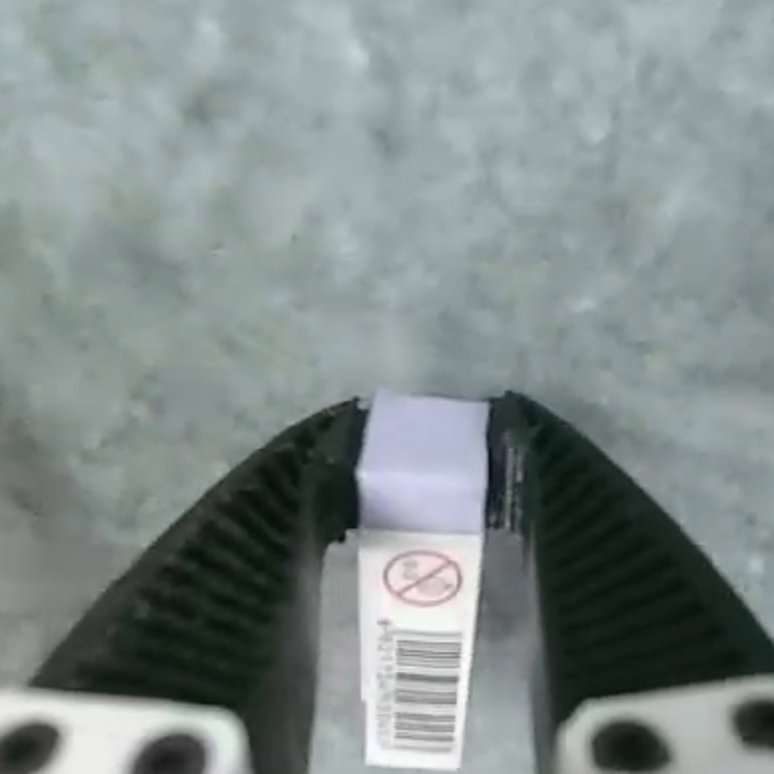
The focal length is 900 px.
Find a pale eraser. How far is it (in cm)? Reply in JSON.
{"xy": [423, 477], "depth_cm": 11.6}
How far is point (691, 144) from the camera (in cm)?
11.1
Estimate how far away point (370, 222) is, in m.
0.12
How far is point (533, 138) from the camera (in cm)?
11.2
